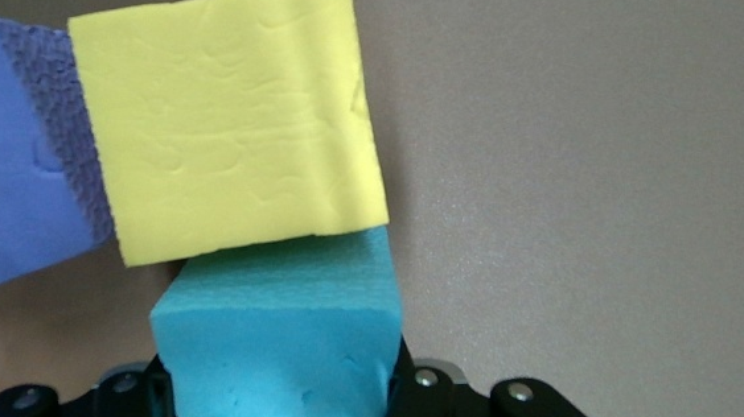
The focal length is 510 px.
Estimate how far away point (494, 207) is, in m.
0.18
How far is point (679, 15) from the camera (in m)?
0.17
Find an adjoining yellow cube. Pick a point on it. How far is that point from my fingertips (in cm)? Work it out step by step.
Where the fingertips would meet: pixel (290, 329), depth ~ 16.4 cm
Adjoining yellow cube: pixel (225, 100), depth ~ 11.4 cm
Ahead = object depth - fingertip depth = 11.4 - 16.4 = -5.0 cm
Right of the fingertips ~ -1.1 cm
Down from the fingertips ~ -6.9 cm
Straight-line distance = sqrt(ahead**2 + right**2 + down**2) = sqrt((-5.0)**2 + (-1.1)**2 + (-6.9)**2) = 8.6 cm
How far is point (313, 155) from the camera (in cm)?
11.5
